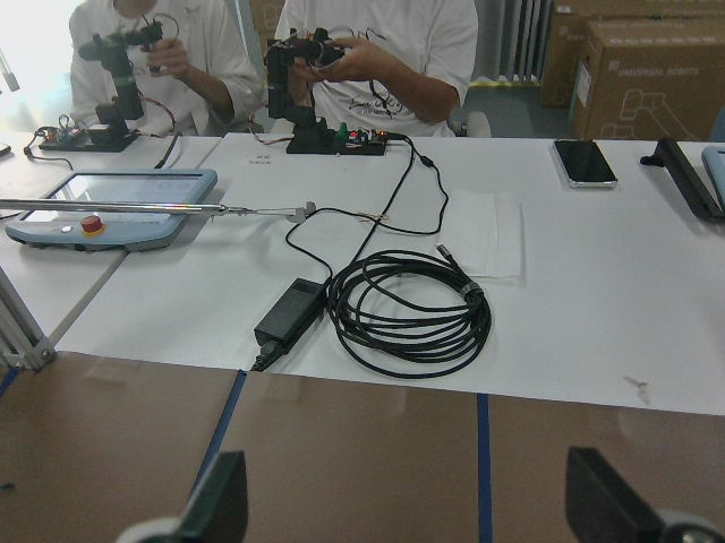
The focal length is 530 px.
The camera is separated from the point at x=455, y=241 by eighty centimetres.
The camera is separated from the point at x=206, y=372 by fifty-three centimetres.
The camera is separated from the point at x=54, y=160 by one hundred nine centimetres.
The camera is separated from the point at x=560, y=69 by two hundred seventy-two centimetres.
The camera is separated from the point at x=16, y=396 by fifty-two centimetres.
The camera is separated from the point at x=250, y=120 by one hundred forty-three centimetres.
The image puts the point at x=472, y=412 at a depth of forty-eight centimetres.
